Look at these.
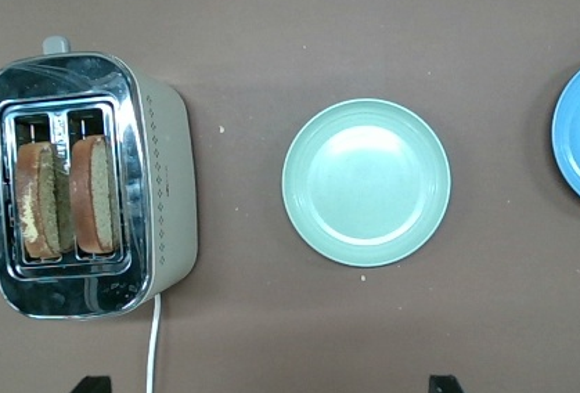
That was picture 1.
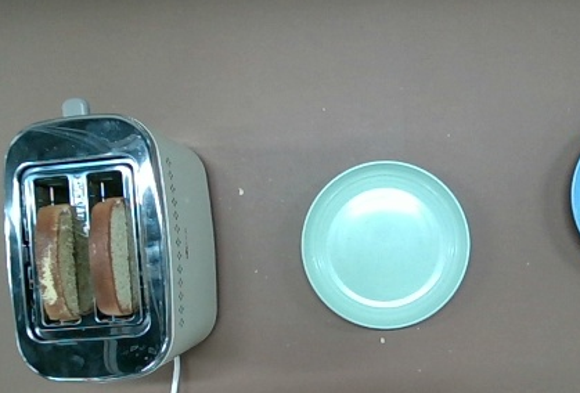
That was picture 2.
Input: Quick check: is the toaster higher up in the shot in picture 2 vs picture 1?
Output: No
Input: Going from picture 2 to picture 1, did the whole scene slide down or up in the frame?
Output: Up
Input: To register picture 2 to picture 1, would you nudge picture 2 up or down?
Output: Up
